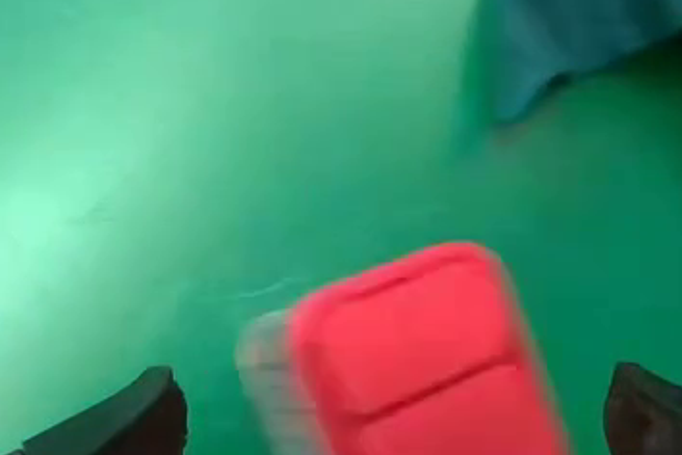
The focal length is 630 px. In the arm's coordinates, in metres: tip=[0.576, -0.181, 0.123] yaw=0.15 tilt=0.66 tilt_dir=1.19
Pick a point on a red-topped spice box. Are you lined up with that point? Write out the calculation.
Red-topped spice box: pixel (428, 419)
Where the gripper would land, going straight down: (368, 401)
Offset right in the image ≈ 0.013 m
Offset up in the image ≈ -0.003 m
Image right, in the arm's axes = (cos(yaw), sin(yaw)) = (cos(0.15), sin(0.15)) = (0.989, 0.149)
Image up, in the arm's axes = (-sin(yaw), cos(yaw)) = (-0.149, 0.989)
Move = offset right × image right + offset up × image up = 0.013 × (0.989, 0.149) + (-0.003) × (-0.149, 0.989) = (0.013, -0.001) m
Target = tip + move = (0.576, -0.181) + (0.013, -0.001) = (0.589, -0.182) m
Distance to move = √(0.013² + (-0.001)²) = 0.013 m
Lined up (within 0.02 m)? 0.013 < 0.02, so yes
